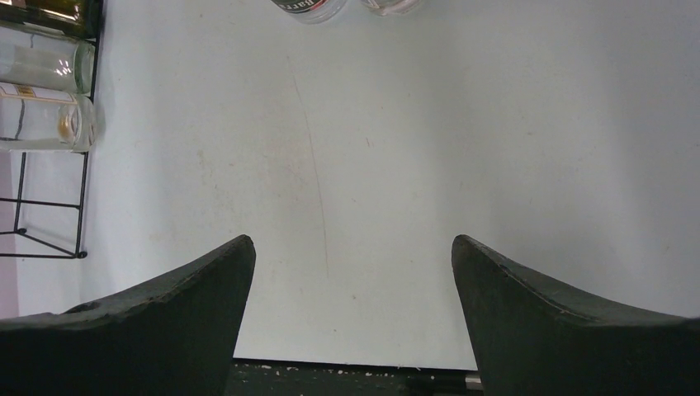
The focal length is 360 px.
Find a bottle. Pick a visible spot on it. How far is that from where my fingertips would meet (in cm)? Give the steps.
Where the fingertips would meet: pixel (351, 241), depth: about 14.9 cm
Bottle: pixel (47, 115), depth: about 48.8 cm
Ahead = object depth - fingertip depth = 48.8 - 14.9 = 33.9 cm
Right of the fingertips: about -42.4 cm
Down from the fingertips: about -13.3 cm
Total distance = sqrt(ahead^2 + right^2 + down^2) = sqrt(33.9^2 + (-42.4)^2 + (-13.3)^2) = 55.9 cm
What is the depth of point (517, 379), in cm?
8.8
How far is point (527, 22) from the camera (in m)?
0.31
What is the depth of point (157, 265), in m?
0.51
